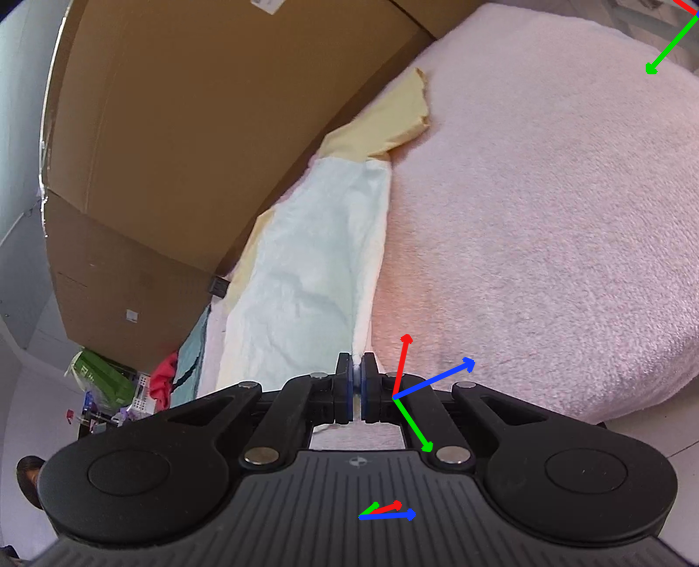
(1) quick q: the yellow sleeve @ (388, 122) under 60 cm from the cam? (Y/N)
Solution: Y.
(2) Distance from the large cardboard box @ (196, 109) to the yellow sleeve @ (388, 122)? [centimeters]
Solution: 29.9 cm.
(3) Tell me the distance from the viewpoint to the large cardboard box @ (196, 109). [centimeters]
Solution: 38.5 cm.
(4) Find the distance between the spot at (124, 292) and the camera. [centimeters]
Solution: 77.1 cm.
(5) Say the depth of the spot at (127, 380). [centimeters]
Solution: 125.8 cm.
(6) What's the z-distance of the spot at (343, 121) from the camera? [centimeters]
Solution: 43.7 cm.
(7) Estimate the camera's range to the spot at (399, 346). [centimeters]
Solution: 20.1 cm.
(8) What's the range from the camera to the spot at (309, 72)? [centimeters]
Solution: 36.8 cm.
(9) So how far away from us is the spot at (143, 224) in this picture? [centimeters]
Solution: 56.9 cm.
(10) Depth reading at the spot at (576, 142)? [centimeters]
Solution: 13.8 cm.
